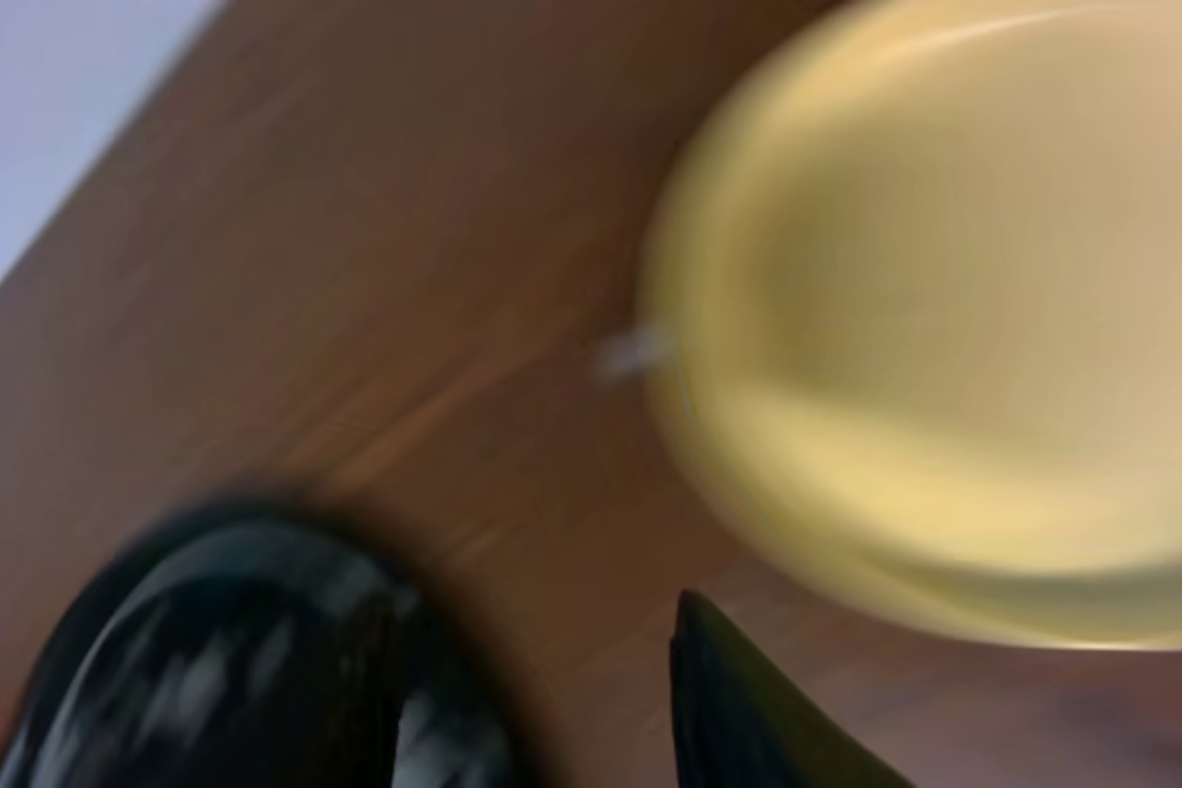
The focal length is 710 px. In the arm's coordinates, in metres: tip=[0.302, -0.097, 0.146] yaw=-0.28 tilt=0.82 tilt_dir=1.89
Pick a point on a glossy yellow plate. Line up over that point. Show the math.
Glossy yellow plate: pixel (940, 274)
Spot straight below the gripper: (780, 592)
Gap right in the image ≈ 0.054 m
Gap up in the image ≈ 0.097 m
Image right, in the arm's axes = (cos(yaw), sin(yaw)) = (cos(-0.28), sin(-0.28)) = (0.961, -0.276)
Image up, in the arm's axes = (-sin(yaw), cos(yaw)) = (0.276, 0.961)
Move = gap right × image right + gap up × image up = 0.054 × (0.961, -0.276) + 0.097 × (0.276, 0.961) = (0.079, 0.078) m
Goal = tip + move = (0.302, -0.097) + (0.079, 0.078) = (0.381, -0.019) m
Distance to move = √(0.079² + 0.078²) = 0.111 m
Lined up already (within 0.02 m)? 0.111 ≥ 0.02, so no
